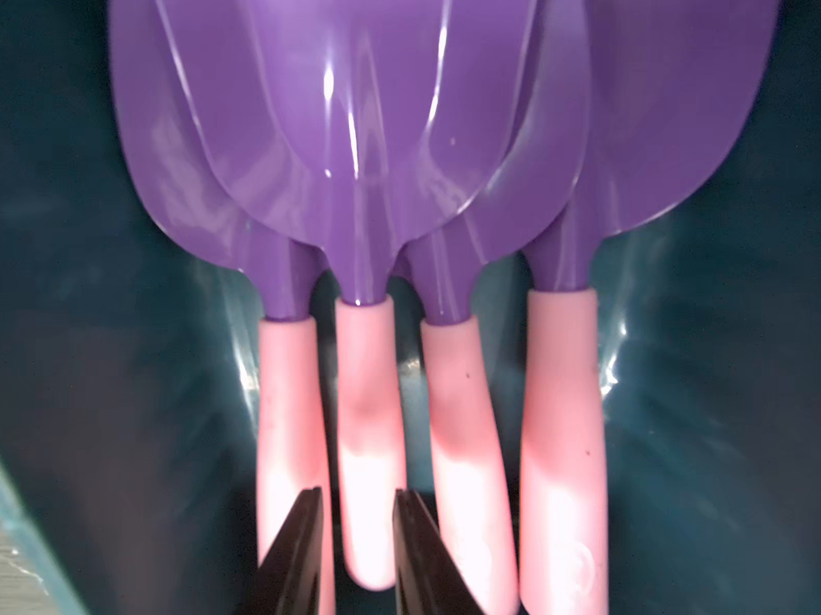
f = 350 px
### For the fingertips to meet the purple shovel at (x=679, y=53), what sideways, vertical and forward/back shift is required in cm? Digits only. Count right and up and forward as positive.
[6.5, 10.0, 2.5]

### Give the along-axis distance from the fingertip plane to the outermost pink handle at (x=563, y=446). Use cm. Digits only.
1.0

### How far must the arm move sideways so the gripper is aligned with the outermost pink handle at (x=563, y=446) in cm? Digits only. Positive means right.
5.5

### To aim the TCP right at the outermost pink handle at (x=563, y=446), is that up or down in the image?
up

